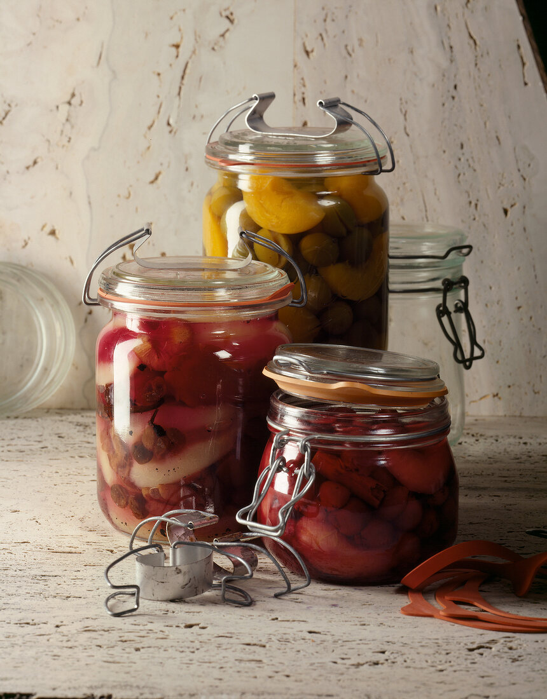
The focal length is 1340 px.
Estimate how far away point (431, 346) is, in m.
0.916
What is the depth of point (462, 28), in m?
0.957
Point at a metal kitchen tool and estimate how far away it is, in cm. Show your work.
Location: (191, 564)
Edge pixels: (105, 570), (300, 558)
Apparent span = √((300 − 105)² + (570 − 558)²) = 195 px
True span ≈ 9.9 cm
Depth = focal length × true span ÷ apparent span = 1340 × 9.9 ÷ 195 = 68.0 cm
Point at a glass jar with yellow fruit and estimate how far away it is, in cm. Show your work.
Location: (308, 217)
Edge pixels: (249, 99), (379, 349)
Apparent span = √((379 − 249)² + (349 − 99)²) = 282 px
True span ≈ 16.2 cm
Depth = focal length × true span ÷ apparent span = 1340 × 16.2 ÷ 282 = 77.0 cm
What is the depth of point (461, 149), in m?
0.976
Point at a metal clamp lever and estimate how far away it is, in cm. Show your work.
Location: (269, 479)
Edge pixels: (257, 533), (304, 437)
Apparent span = √((304 − 257)² + (533 − 437)²) = 107 px
True span ≈ 5.4 cm
Depth = focal length × true span ÷ apparent span = 1340 × 5.4 ÷ 107 = 67.6 cm
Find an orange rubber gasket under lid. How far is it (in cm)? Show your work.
Location: (362, 391)
Edge pixels: (262, 372), (444, 395)
Apparent span = √((444 − 262)² + (395 − 372)²) = 183 px
True span ≈ 9.0 cm
Depth = focal length × true span ÷ apparent span = 1340 × 9.0 ÷ 183 = 65.9 cm
